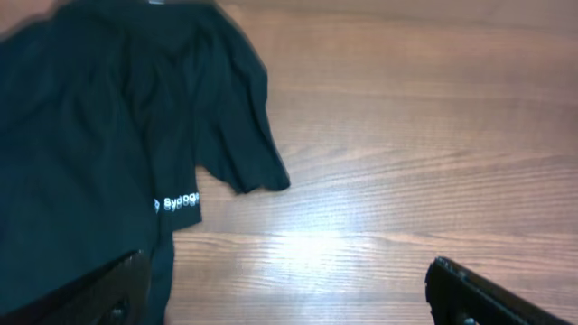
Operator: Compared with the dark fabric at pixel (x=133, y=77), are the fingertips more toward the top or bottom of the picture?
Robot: bottom
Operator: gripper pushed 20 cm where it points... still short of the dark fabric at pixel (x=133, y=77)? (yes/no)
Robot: yes
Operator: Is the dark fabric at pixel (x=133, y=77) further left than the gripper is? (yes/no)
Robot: yes
